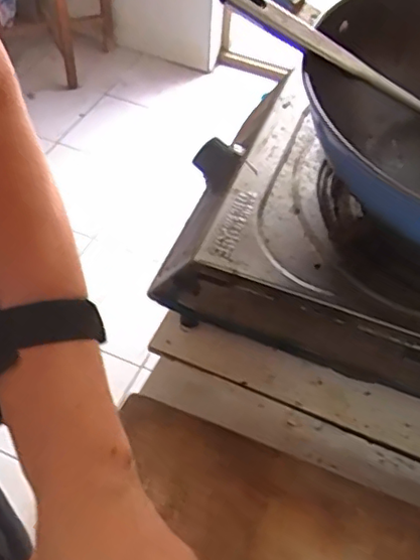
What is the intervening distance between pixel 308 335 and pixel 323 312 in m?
0.036

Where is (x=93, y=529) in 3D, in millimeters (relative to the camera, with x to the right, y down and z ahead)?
(-57, 122, 280)

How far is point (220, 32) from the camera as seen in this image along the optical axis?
7.403ft

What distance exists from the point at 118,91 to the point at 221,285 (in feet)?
6.103

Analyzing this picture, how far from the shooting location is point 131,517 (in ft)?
0.955

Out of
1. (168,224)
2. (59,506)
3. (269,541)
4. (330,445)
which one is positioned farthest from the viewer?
(168,224)

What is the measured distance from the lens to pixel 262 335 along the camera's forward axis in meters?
0.500

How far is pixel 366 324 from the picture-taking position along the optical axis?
17.03 inches

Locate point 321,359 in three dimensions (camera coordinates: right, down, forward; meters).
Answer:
(0.093, 0.067, 0.484)

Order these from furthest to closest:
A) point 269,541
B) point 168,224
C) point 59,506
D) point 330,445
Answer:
point 168,224, point 330,445, point 269,541, point 59,506

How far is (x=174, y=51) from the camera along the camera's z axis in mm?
2297

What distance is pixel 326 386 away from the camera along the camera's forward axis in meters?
0.516

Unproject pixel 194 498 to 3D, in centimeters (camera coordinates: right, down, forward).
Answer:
(-1.1, 15.4, 40.5)

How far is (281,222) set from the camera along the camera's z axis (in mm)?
482

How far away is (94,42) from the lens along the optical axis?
7.751 feet

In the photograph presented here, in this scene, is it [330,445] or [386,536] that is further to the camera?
[330,445]

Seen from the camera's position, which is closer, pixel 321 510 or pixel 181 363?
pixel 321 510

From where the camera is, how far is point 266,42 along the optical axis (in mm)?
2108

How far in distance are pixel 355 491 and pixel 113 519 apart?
0.205 m

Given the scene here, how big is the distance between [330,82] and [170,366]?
0.270 metres

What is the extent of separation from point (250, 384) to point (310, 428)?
0.209 feet

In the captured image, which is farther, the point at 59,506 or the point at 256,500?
the point at 256,500

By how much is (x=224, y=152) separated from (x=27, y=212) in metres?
0.301
